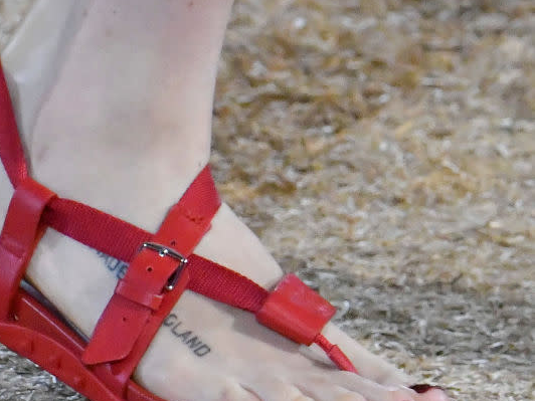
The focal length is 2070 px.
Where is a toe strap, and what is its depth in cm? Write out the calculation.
Pixel: (302, 317)
Edges: (273, 289), (355, 369)
Size in pixels = sqrt((355 - 273)^2 + (369 - 289)^2) = 115 px
Physical size: about 5.0 cm
Distance = focal length * physical size / size in pixels = 2070 * 5.0 / 115 = 90.0 cm
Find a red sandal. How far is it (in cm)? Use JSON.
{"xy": [138, 310], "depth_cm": 89.9}
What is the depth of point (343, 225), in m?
1.177
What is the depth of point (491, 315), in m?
1.062
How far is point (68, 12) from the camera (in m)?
0.916
